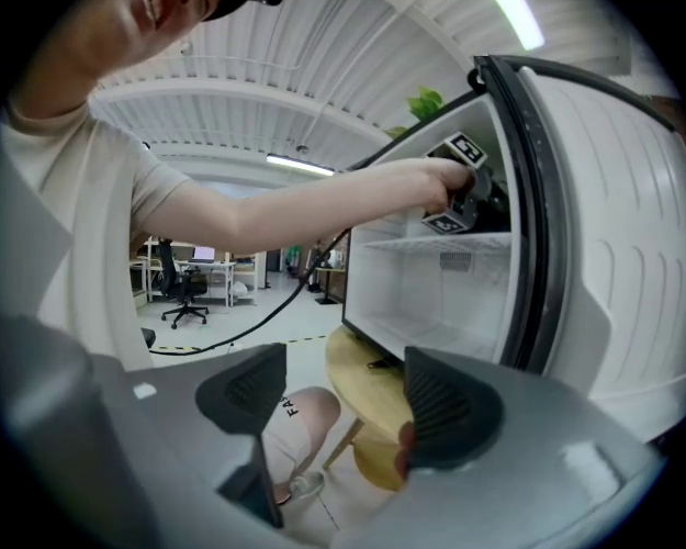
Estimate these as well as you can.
depth from camera for the spot at pixel (337, 120)
No need to be exact. Say it as you would aloud. -> Five feet.
